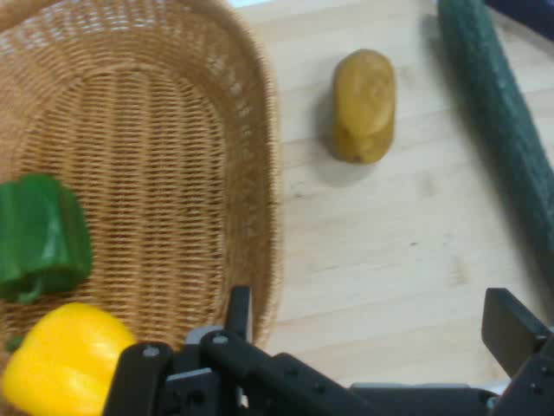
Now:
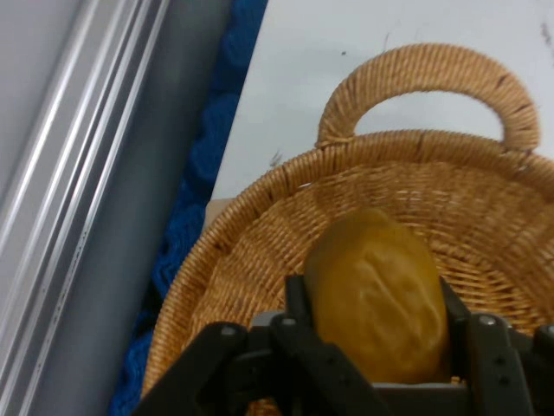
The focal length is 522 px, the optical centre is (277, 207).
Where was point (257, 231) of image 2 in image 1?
out of view
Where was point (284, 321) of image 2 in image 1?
on the gripper
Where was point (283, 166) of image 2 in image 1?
out of view
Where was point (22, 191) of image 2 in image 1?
out of view
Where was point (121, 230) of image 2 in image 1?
out of view
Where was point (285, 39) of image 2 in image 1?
out of view
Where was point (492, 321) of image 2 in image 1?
on the gripper
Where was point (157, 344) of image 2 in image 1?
out of view
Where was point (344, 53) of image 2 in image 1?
out of view
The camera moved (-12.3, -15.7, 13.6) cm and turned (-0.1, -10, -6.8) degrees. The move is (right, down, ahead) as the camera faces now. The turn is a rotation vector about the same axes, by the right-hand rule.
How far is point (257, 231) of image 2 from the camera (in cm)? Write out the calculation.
Match in image 1: out of view, so can't triangulate
Depth by eye ≈ 31.2 cm
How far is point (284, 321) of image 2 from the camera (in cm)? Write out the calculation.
Match in image 1: it moves with the camera, so can't triangulate
Depth by eye ≈ 13.6 cm
